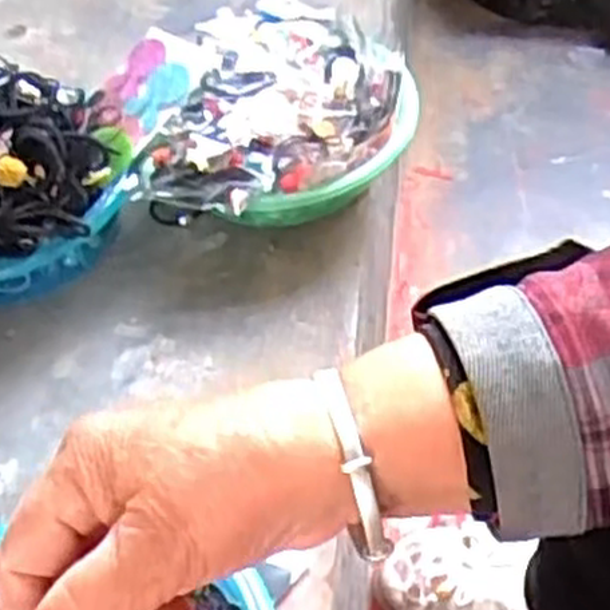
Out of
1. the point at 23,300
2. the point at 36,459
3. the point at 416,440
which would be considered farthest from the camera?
the point at 23,300

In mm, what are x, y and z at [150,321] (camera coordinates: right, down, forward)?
(-122, 13, 806)

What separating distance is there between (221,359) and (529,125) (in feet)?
2.013

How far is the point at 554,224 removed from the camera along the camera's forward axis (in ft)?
3.579

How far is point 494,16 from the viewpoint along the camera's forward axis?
1356mm

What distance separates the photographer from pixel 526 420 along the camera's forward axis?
0.946 ft

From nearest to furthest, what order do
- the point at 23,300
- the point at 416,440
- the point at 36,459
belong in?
the point at 416,440 < the point at 36,459 < the point at 23,300

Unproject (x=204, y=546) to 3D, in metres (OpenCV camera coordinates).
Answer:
(-0.028, 0.068, 0.282)

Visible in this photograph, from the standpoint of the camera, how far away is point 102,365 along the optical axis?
2.578 feet

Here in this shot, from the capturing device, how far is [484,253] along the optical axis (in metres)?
1.071

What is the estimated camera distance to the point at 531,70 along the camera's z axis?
1270 millimetres

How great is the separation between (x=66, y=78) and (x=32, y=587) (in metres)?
0.848

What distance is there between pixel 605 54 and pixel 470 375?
1090 millimetres

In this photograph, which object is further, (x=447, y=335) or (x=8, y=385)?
(x=8, y=385)

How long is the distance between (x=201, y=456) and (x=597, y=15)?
117.5cm

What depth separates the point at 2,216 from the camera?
73.9 centimetres

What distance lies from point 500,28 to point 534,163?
0.926 ft

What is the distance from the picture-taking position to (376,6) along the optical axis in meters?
1.073

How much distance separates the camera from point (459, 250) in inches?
42.14

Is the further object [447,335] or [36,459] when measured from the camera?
[36,459]

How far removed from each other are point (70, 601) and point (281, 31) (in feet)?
2.057

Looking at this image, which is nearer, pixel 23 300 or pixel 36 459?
pixel 36 459

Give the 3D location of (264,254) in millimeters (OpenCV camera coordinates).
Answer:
(-33, -42, 829)
